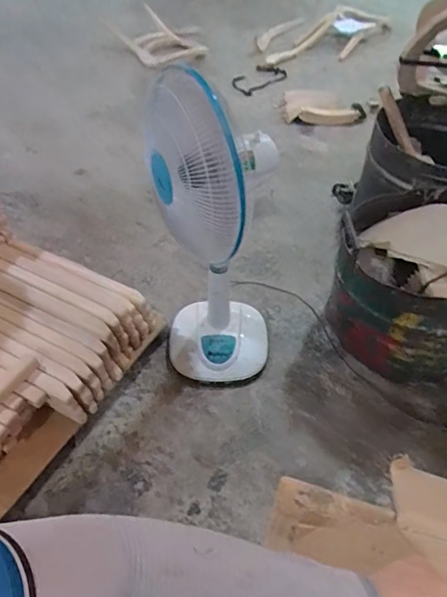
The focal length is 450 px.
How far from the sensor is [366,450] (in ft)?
4.335

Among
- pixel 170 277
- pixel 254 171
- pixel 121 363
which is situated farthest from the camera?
pixel 170 277

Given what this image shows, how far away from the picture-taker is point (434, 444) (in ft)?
4.385

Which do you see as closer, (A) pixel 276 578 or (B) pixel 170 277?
(A) pixel 276 578

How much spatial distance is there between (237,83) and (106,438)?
2.212 meters

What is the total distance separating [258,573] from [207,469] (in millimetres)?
1028

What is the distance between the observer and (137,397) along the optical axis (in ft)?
4.815

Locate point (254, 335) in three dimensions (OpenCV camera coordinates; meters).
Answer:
(0.110, 0.130, 1.589)

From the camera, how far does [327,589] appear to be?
1.092 ft

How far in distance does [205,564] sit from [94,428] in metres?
1.166

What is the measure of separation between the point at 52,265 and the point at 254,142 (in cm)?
79.5

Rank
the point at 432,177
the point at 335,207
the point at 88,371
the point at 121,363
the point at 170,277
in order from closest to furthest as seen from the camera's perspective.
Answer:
the point at 88,371
the point at 121,363
the point at 432,177
the point at 170,277
the point at 335,207

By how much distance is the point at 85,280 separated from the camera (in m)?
1.418

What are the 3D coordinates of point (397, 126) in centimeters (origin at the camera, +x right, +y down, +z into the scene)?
(69.7, -68.9, 181.3)

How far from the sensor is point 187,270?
174.0 cm

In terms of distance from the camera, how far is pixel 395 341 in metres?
1.359

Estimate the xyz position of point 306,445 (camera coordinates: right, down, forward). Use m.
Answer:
(0.246, 0.437, 1.348)

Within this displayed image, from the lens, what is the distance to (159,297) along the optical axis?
1772mm

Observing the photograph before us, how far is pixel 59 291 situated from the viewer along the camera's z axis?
1.392 m

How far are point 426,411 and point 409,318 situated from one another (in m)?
0.367

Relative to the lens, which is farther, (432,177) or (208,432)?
(432,177)

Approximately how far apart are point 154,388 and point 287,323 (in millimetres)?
534

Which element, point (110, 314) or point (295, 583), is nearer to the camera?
point (295, 583)
